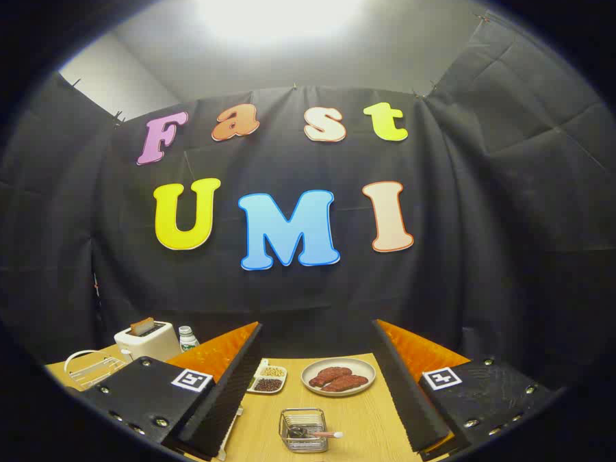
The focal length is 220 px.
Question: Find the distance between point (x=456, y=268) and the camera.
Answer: 68.6 centimetres

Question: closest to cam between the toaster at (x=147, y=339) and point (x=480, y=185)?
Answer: the toaster at (x=147, y=339)

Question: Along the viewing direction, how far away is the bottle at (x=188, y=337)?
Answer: 45.1 centimetres

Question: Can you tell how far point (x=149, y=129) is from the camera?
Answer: 78.8 centimetres

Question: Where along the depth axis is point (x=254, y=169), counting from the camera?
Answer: 77.0 centimetres

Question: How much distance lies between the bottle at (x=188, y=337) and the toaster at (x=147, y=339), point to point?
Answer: 12.1 centimetres

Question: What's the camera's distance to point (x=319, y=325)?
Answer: 69.9 centimetres

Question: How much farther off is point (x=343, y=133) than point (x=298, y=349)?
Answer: 12.4 centimetres

